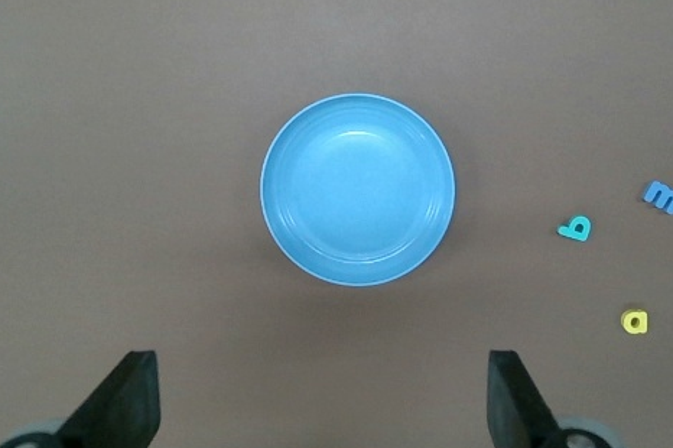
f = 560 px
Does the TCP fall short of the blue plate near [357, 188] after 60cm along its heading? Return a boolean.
False
